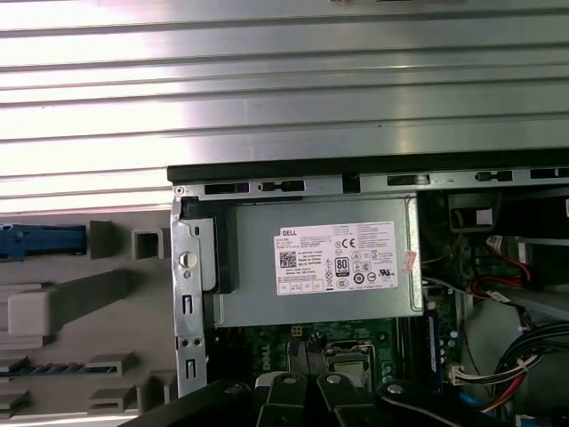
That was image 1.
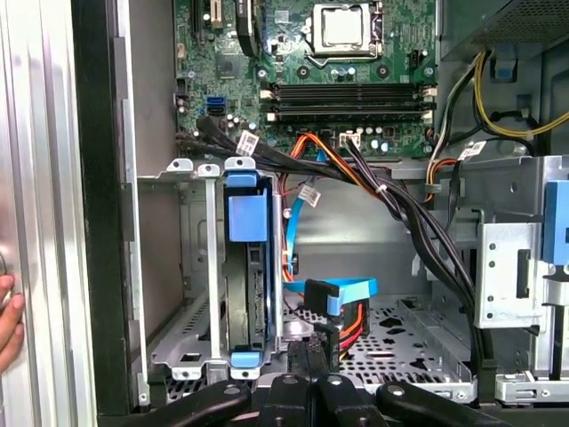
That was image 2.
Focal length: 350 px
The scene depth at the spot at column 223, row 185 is 0.20 m.
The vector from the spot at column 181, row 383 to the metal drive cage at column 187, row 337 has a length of 0.04 m.
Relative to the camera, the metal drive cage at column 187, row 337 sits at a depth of 0.25 m.
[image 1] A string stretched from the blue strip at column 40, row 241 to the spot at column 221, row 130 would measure 0.20 m.
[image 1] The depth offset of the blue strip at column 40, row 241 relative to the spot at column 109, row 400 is -0.07 m.
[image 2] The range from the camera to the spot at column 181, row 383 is 0.21 m.
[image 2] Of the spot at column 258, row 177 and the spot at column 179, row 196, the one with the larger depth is the spot at column 179, row 196.
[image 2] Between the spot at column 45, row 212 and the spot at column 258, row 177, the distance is 0.28 m.
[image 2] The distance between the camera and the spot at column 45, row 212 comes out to 0.36 m.
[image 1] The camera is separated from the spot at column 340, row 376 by 0.12 m.
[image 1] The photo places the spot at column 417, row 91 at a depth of 0.39 m.
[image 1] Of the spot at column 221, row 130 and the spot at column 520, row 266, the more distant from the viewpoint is the spot at column 221, row 130.
